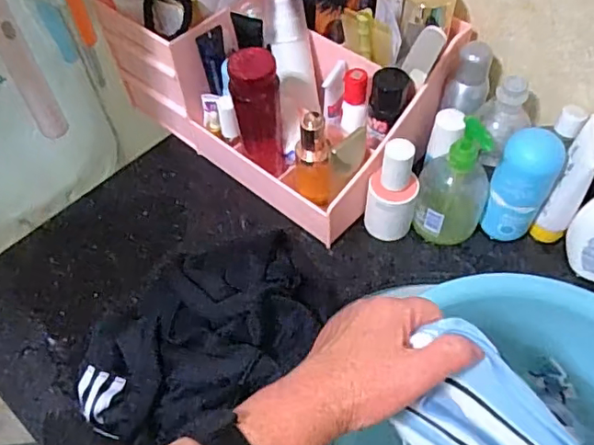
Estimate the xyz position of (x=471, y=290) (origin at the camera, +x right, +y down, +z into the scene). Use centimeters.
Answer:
(17.6, 6.8, 57.2)

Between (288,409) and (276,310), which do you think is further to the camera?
(276,310)

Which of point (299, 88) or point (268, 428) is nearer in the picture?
point (268, 428)

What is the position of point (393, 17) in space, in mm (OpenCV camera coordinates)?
(94, -201, 553)

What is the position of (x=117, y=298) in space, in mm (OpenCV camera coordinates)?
(-178, 75, 558)

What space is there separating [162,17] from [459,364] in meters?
0.462

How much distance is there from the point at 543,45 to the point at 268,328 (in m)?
0.374

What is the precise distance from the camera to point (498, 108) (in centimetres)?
56.0

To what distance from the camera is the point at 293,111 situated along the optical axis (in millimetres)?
612

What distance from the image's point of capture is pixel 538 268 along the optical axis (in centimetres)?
59.1

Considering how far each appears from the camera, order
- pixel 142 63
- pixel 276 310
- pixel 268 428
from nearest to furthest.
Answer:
1. pixel 268 428
2. pixel 276 310
3. pixel 142 63

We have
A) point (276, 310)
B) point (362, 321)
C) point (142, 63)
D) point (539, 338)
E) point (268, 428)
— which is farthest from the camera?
point (142, 63)

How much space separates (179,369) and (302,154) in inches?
9.39

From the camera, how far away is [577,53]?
52.7 centimetres

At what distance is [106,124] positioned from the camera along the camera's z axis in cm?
146.8

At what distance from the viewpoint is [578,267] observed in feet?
1.882

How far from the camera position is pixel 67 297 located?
0.580 meters

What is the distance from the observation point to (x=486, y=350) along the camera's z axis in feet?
1.138

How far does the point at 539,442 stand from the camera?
0.352m

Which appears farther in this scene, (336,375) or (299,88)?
(299,88)

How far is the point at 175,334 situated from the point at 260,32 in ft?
1.070

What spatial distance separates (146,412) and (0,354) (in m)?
0.194

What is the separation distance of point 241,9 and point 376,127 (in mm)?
192
